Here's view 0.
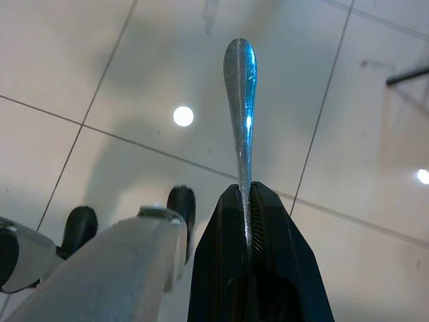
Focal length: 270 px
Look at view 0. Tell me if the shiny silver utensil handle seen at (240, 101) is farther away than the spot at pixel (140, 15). no
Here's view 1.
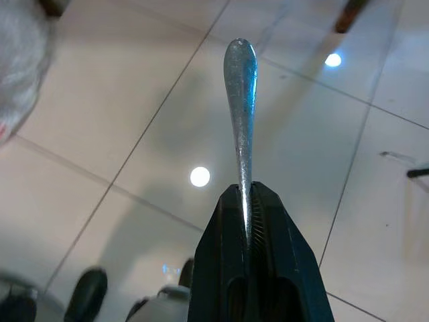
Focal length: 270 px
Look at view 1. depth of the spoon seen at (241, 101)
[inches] approx. 4.1 inches
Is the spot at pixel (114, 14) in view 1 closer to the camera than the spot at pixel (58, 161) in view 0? no
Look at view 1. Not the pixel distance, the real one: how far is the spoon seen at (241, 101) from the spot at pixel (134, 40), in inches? approx. 34.5 inches
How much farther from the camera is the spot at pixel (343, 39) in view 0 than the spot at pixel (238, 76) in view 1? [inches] 25.0 inches
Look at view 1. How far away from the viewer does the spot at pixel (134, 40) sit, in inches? approx. 33.9 inches
